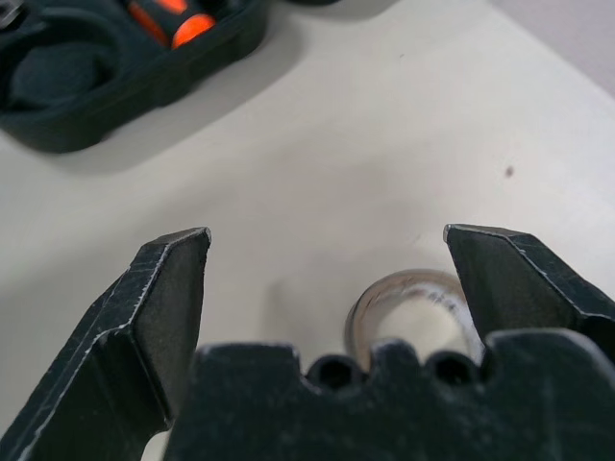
Operator: is the point at (260,323) closer than 31 centimetres to the camera
Robot: Yes.
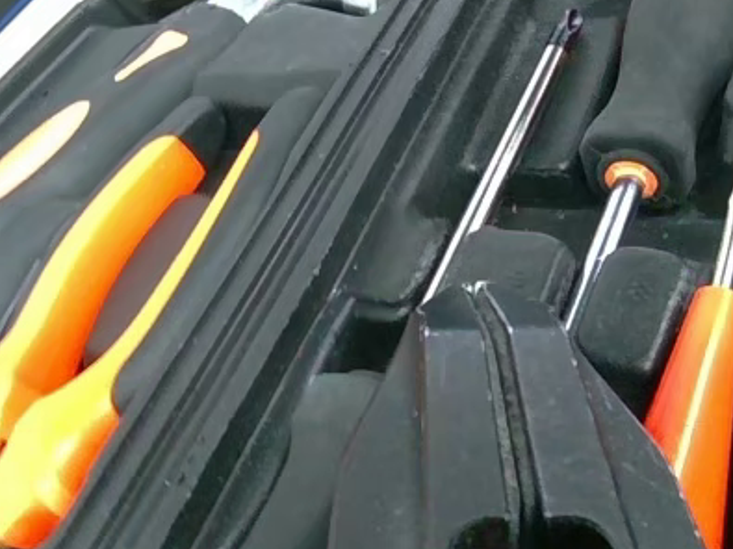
Operator: is the long thin screwdriver shaft seen at (520,140) closer than 30 centimetres to the camera
Robot: Yes.
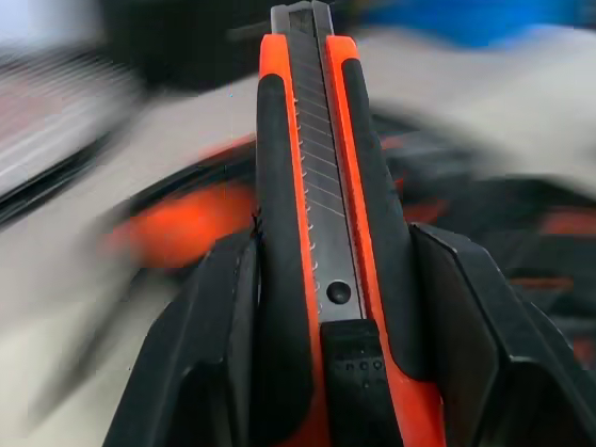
Operator: is the orange-black utility knife seen at (316,173) closer than 14 centimetres to the camera
Robot: Yes.
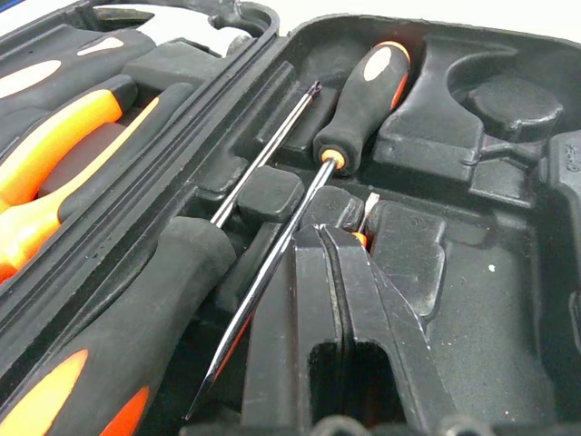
Operator: is the orange-and-black-handled screwdriver seen at (362,101) closer than 22 centimetres to the camera
Robot: Yes.
